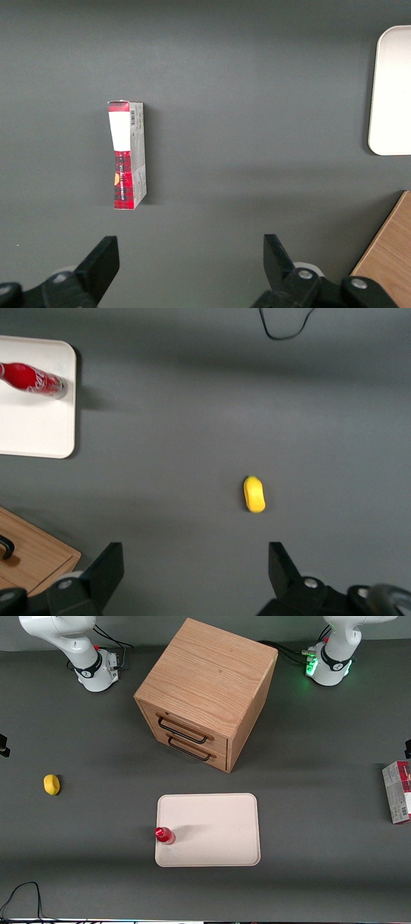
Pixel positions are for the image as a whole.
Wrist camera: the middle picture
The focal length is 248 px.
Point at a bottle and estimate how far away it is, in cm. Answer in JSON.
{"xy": [32, 378], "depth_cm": 46.3}
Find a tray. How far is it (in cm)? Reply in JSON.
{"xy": [39, 430], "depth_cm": 58.5}
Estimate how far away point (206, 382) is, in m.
0.584
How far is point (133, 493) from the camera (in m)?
0.610
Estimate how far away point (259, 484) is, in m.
0.578
